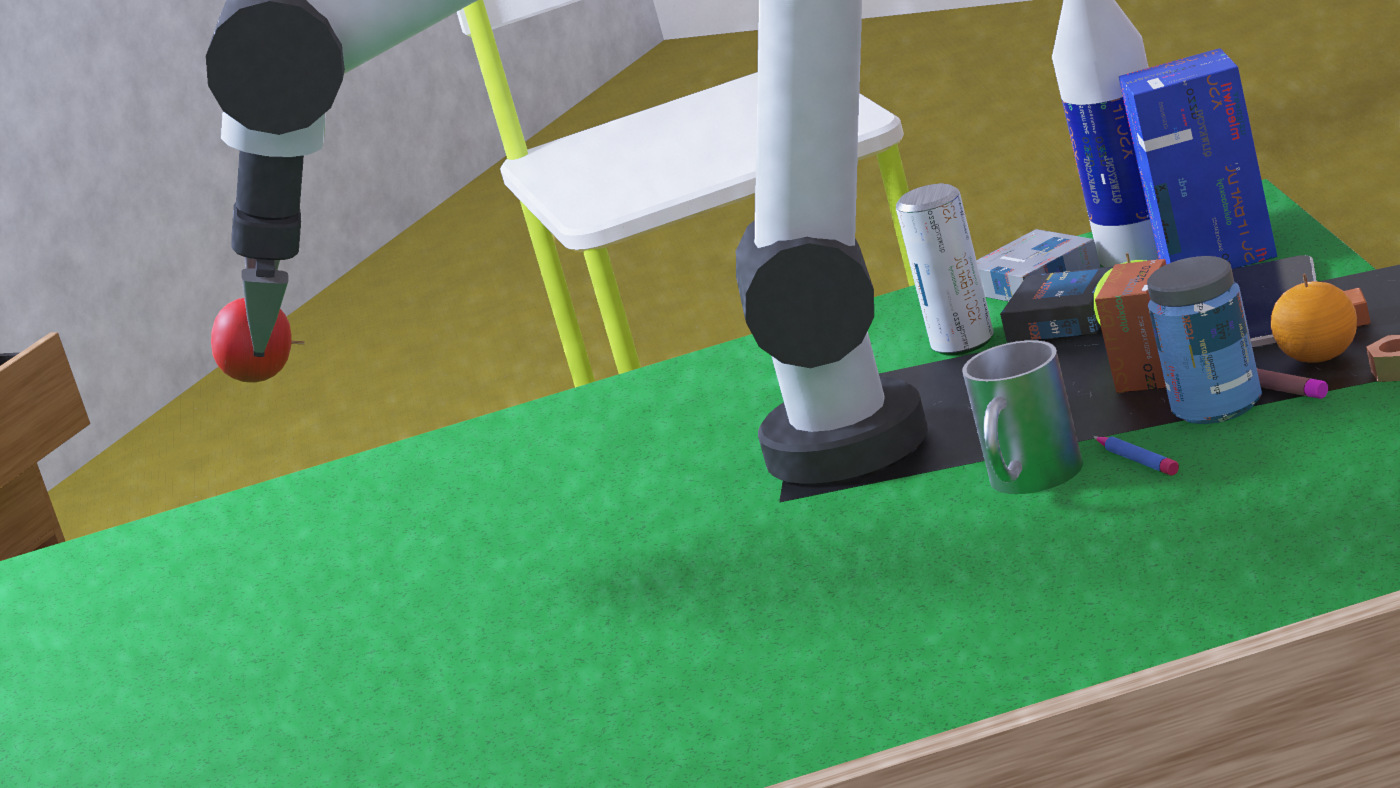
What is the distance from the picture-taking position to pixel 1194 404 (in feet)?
7.765

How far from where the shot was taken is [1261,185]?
262.7cm

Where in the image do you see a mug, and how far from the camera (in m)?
[1023,417], 2.322 m

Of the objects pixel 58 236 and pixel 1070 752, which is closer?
pixel 1070 752

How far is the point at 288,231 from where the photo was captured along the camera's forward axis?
238.7 centimetres

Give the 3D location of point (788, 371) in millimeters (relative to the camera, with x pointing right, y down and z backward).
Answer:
(68, -17, -2456)

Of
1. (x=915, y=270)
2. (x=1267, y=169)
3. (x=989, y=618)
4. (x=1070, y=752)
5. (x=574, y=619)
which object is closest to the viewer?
(x=1070, y=752)

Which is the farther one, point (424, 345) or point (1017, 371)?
point (424, 345)

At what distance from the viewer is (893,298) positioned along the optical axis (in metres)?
2.796

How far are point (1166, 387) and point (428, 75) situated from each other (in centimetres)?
346.0

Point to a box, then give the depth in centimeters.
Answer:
(1053, 306), 260.2 centimeters

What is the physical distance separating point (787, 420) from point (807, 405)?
4.7 cm

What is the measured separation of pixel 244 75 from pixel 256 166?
0.282 feet

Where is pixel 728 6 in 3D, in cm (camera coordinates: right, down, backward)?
(5.6, -75.7, -626.5)

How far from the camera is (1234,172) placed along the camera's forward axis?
8.599 ft

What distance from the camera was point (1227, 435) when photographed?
2.348m

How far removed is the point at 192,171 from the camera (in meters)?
5.156

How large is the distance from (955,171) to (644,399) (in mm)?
2479

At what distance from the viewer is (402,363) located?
4971mm
